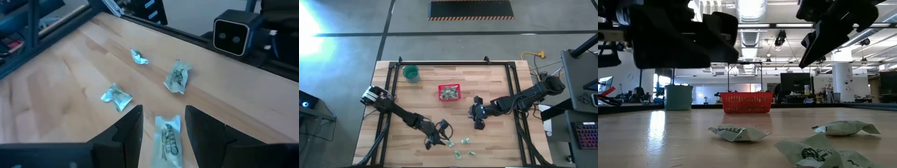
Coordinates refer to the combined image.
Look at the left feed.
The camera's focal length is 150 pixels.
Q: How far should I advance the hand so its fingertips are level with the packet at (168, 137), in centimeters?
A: around 3.4cm
